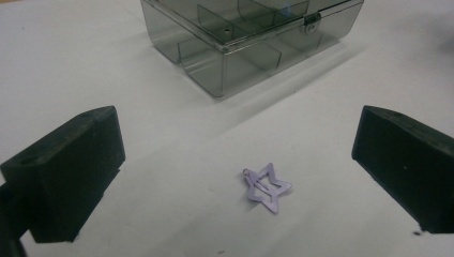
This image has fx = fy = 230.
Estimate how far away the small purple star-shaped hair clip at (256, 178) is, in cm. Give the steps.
True size ~ 2.7 cm
Edges: (243, 171), (282, 193)
Size in pixels = sqrt((282 - 243)**2 + (193 - 171)**2) = 45 px
Depth = focal length * true size / size in pixels = 230 * 2.7 / 45 = 13.8 cm
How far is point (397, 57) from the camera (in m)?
0.26
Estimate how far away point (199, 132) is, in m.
0.17
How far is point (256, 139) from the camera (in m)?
0.17
